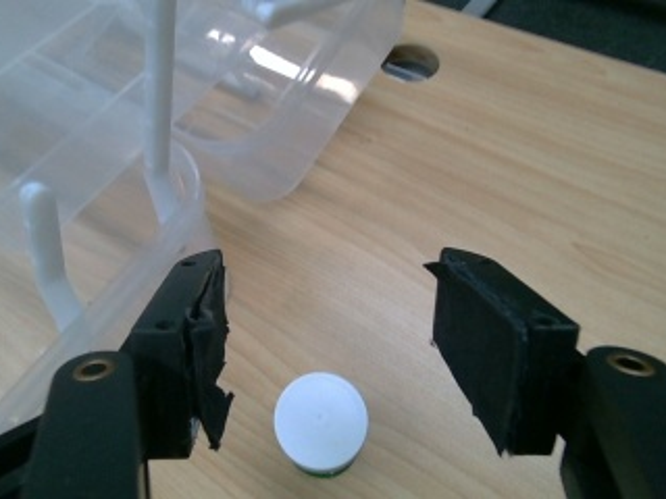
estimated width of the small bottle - 4 centimetres
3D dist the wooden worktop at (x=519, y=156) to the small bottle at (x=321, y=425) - 25 centimetres
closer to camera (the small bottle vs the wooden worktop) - The small bottle
